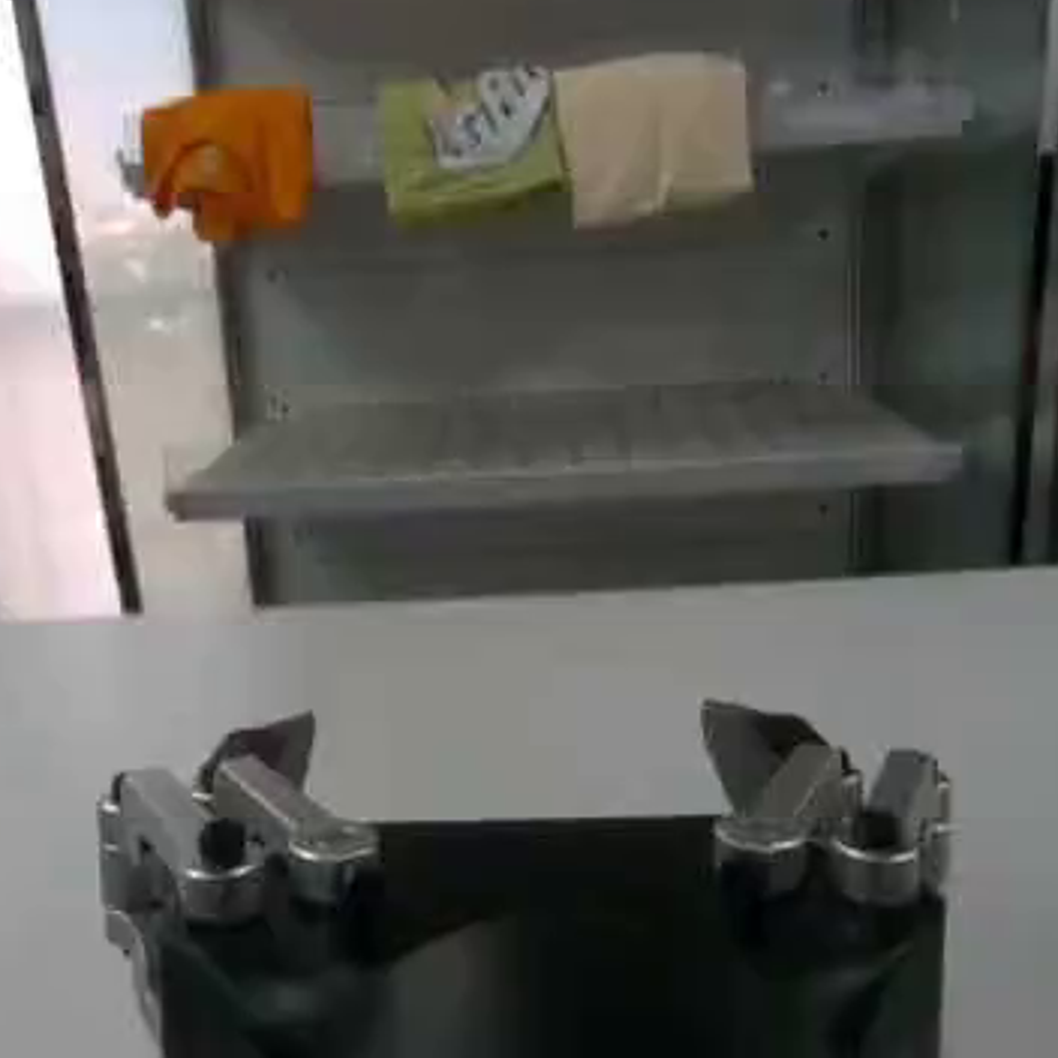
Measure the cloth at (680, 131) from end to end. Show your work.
Physical size ≈ 18.5 cm
Edges: (566, 150), (747, 121)
Size in pixels = √((747 - 566)² + (150 - 121)²) = 183 px
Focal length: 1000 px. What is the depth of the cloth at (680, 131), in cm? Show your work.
Distance from the camera = focal length · physical size / size in pixels = 1000 · 18.5 / 183 = 101.1 cm
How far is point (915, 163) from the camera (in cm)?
120.9
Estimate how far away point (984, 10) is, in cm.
100.1
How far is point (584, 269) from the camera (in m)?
1.41
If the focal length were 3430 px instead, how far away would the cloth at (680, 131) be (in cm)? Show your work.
Distance from the camera = focal length · physical size / size in pixels = 3430 · 18.5 / 183 = 346.7 cm
